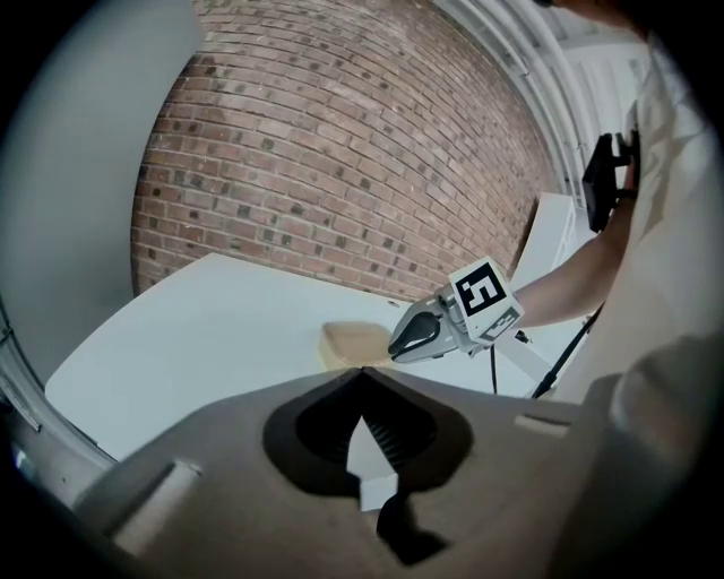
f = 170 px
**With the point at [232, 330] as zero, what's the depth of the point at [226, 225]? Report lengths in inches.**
It's 8.6 inches deeper.

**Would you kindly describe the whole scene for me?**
This is a wide, fisheye view of a room with a brick wall, a smooth grey surface on the left and a white surface below. A tan, rounded block-like object rests on the white surface, next to a grey gripper-like device carrying a patterned cube. A person's arm reaches in from the right, and part of the camera's own gripper fills the foreground.

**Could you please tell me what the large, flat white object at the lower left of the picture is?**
It is a white tabletop with a rounded corner.

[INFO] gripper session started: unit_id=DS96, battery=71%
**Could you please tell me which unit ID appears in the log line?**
The unit ID is DS96.

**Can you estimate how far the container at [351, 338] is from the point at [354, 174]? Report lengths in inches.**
Roughly 21.6 inches in a straight line.

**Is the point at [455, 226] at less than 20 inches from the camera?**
Nope

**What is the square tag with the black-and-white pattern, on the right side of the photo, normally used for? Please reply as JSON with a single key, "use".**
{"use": "helping a camera identify and track an object's position and orientation"}

